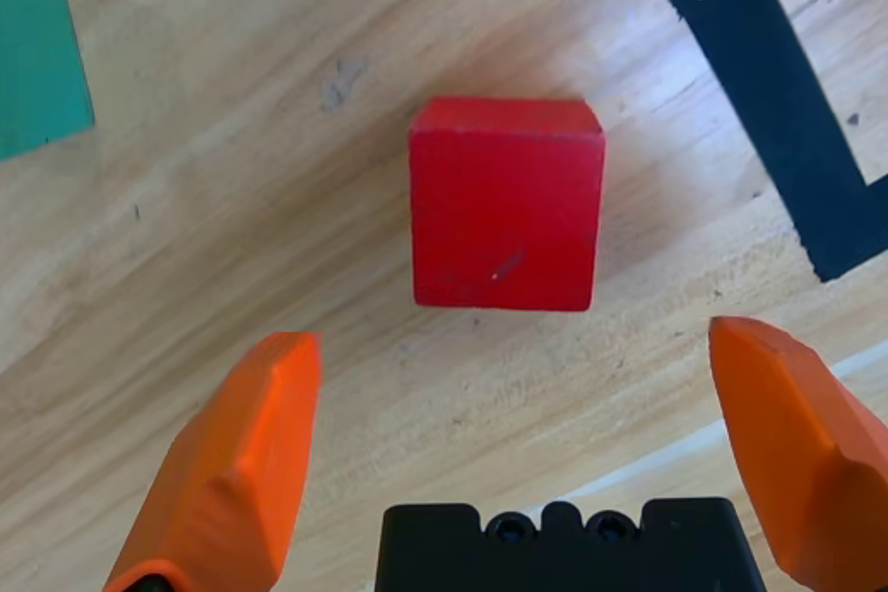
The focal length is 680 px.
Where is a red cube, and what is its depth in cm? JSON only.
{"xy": [507, 171], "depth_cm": 13.7}
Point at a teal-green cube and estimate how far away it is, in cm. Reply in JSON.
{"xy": [5, 69], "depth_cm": 14.6}
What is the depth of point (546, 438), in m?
0.217
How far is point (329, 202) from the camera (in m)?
0.185
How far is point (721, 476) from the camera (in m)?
0.219
